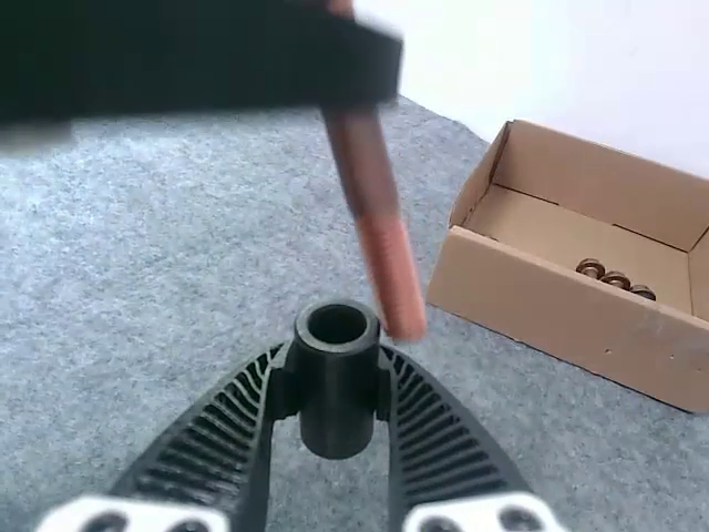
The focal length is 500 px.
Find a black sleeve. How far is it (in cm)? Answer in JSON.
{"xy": [335, 378], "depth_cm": 11.4}
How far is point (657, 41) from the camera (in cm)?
39.4
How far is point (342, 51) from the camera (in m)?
0.09
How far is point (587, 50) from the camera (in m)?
0.43
